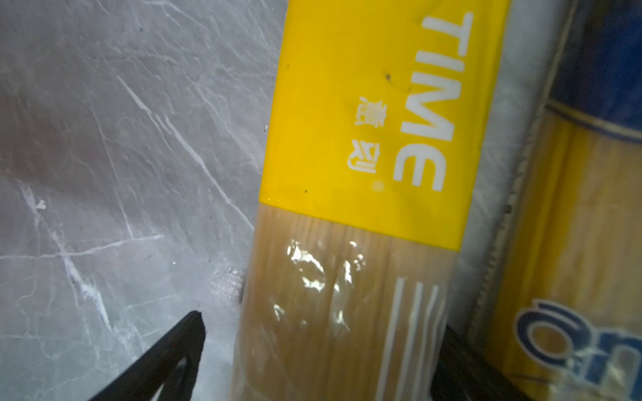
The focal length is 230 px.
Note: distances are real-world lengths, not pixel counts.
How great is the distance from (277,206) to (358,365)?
0.172 feet

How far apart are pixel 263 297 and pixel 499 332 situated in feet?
0.27

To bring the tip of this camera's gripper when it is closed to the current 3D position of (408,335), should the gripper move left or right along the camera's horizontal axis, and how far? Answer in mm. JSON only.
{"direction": "right", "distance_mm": 29}

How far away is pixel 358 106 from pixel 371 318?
0.06m

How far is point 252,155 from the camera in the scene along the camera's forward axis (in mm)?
113

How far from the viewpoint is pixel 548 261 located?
70mm

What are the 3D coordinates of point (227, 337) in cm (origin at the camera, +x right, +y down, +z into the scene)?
(-4.4, 6.9, 11.6)

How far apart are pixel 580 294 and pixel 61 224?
0.796 feet

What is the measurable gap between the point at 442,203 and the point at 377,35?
0.05 m

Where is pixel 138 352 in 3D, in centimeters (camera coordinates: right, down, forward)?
(-9.8, 8.3, 12.6)

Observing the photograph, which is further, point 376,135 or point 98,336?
point 98,336

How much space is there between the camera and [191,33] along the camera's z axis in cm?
12.0

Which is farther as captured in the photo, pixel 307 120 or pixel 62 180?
pixel 62 180

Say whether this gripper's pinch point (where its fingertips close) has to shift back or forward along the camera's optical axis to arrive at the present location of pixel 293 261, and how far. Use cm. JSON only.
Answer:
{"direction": "back", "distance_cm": 1.9}

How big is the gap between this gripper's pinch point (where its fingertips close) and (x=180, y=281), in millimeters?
76

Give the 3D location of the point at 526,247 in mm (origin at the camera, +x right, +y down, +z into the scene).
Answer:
(72, 17, 76)

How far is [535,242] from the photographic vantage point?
7.4cm

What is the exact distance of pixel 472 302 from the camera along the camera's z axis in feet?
0.31

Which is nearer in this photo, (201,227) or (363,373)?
(363,373)

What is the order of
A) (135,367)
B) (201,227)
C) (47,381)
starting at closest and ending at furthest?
1. (135,367)
2. (201,227)
3. (47,381)

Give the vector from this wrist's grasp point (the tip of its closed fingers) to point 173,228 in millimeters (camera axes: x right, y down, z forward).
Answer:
(-75, -33, 28)

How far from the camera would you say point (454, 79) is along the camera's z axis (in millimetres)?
69

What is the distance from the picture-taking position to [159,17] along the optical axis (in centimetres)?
12.5

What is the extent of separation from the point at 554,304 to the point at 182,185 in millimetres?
156

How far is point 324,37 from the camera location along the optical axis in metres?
0.08

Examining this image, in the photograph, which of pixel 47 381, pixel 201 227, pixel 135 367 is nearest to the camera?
pixel 135 367

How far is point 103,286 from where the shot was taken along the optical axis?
0.431ft
